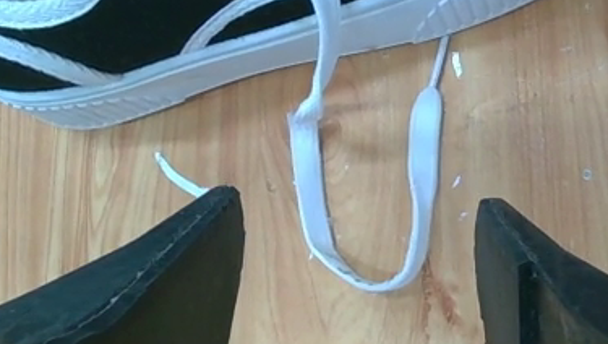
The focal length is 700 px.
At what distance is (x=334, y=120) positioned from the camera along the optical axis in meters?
0.239

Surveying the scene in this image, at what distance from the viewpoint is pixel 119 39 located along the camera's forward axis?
204 mm

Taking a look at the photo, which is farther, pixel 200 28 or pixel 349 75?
pixel 349 75

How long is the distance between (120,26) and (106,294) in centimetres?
12.0

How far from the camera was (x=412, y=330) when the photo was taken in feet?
0.731

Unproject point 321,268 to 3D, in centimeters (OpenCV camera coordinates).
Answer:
(0.7, 3.2, 23.7)

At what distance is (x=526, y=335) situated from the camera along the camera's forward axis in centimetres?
8.9

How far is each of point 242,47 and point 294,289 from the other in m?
0.084

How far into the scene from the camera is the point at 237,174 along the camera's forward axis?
25.2 cm

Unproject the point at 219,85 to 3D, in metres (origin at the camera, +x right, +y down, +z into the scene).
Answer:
(-0.028, -0.030, 0.240)

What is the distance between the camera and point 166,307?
0.332 feet

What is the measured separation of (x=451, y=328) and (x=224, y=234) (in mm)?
108

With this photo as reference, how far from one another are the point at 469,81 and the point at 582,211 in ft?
0.178

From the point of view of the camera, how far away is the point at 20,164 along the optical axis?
292 mm

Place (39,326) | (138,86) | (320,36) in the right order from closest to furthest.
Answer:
(39,326) < (320,36) < (138,86)

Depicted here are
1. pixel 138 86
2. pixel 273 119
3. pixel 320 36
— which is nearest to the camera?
pixel 320 36

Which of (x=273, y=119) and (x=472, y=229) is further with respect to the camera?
(x=273, y=119)

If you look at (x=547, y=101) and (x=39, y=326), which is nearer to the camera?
(x=39, y=326)

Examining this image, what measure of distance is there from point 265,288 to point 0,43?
0.112 metres

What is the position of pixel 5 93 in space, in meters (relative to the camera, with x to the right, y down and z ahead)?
(-0.093, -0.025, 0.230)

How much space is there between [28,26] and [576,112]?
161 millimetres

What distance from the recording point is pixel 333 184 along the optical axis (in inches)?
9.35

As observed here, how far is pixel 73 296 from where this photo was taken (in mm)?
99
